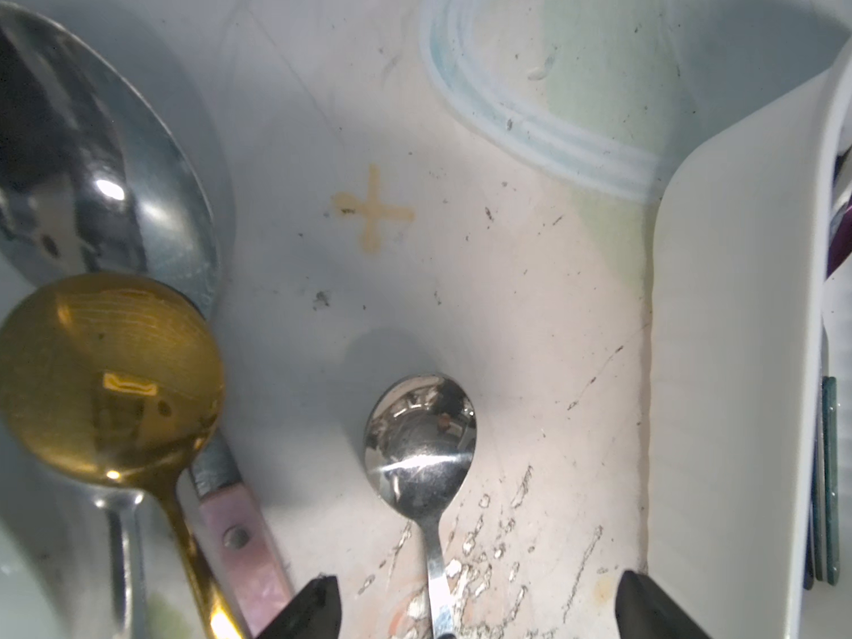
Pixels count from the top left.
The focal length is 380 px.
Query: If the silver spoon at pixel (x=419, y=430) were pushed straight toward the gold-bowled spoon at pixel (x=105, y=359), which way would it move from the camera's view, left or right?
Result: Left.
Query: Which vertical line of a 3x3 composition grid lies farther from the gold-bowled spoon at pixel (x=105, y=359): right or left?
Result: Right.
